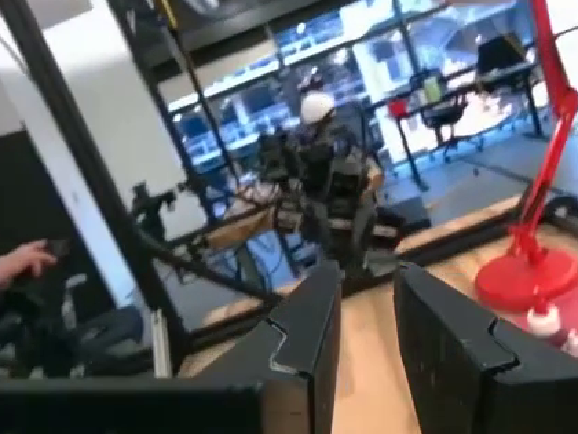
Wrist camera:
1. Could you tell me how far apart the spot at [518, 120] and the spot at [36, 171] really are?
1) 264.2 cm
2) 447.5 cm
2)
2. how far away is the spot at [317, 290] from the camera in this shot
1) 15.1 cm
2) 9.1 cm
2)
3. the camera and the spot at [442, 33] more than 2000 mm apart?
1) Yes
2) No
1)
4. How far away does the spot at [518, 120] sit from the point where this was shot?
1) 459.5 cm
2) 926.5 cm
1)
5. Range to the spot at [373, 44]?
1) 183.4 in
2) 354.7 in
1)
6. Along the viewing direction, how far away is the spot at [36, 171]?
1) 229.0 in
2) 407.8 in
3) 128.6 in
3)
